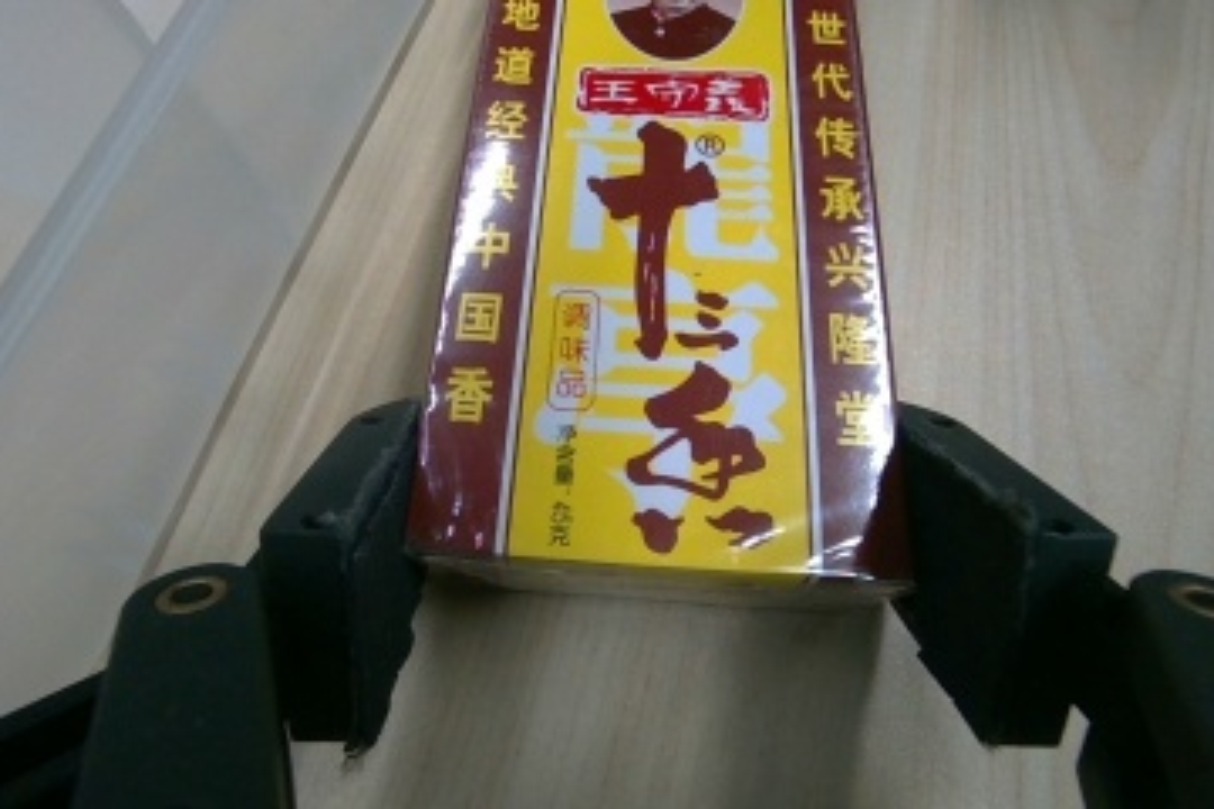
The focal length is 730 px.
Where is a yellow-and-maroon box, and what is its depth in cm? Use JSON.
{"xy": [655, 429], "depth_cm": 7.9}
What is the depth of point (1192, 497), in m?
0.11
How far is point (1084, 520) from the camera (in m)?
0.06
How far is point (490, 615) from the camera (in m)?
0.10
